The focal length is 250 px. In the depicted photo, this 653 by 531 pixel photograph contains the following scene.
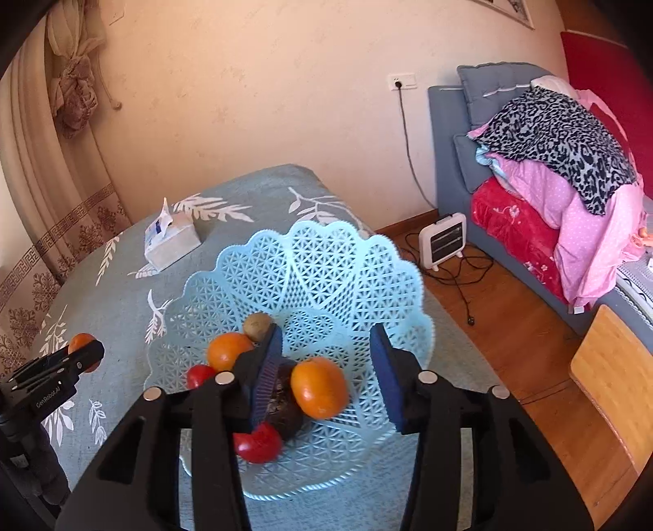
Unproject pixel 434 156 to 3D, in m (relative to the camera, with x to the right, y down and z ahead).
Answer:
(0.665, -0.671, 1.294)

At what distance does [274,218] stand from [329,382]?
29.4 centimetres

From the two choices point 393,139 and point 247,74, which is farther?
point 393,139

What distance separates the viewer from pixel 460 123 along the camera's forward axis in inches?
42.06

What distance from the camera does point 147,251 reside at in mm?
322

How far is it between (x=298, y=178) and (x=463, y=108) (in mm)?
1219

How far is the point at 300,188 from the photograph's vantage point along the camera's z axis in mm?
443

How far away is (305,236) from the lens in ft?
0.74

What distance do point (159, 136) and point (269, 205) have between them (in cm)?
90.0

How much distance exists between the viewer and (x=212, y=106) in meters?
0.85

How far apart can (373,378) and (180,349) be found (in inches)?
6.30

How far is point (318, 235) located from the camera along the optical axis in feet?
0.72

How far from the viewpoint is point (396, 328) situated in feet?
0.51

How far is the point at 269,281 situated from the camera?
0.783 feet

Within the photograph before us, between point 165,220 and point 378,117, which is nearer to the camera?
point 165,220

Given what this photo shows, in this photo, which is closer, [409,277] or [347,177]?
[409,277]

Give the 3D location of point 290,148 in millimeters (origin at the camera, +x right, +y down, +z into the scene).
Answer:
(-154, -556, 1072)

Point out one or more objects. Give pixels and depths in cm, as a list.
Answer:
- basket [327, 266]: 22.2 cm
- small heater [443, 241]: 116.2 cm
- brown kiwi [257, 326]: 19.2 cm
